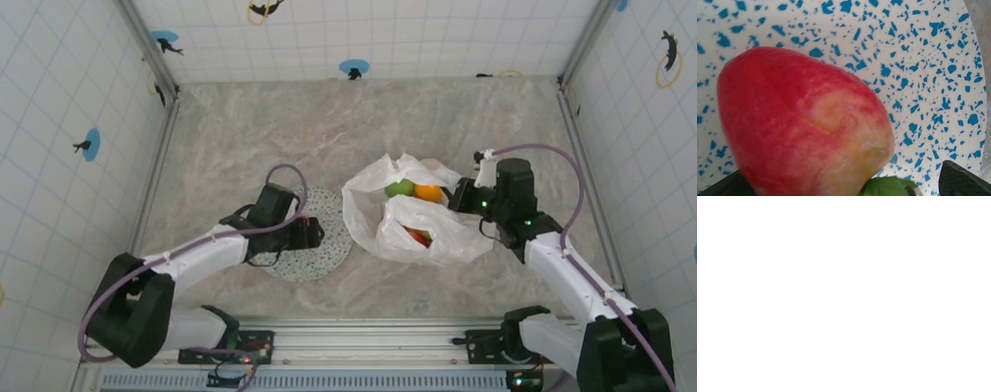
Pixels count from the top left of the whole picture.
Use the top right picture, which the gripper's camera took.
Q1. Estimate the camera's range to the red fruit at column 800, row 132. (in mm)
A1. 68 millimeters

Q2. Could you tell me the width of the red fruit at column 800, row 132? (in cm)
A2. 7.1 centimeters

